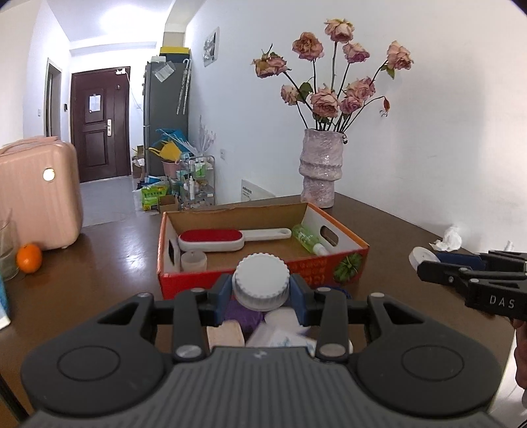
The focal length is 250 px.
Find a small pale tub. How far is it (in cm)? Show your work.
Position in the image: (193, 260)
Edges: (180, 261), (207, 261)
Span in the image = 207 - 180 = 27 px
Real span ~ 4.6 cm
Depth = focal length * real span / span in the image = 250 * 4.6 / 27 = 42.6 cm
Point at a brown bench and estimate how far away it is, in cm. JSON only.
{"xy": [99, 270], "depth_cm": 38.4}
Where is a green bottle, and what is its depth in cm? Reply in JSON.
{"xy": [308, 239], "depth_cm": 49.6}
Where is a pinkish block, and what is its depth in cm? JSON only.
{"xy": [226, 333], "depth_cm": 25.6}
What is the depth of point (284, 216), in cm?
56.5
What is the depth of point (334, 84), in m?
0.851
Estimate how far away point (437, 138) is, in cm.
55.7
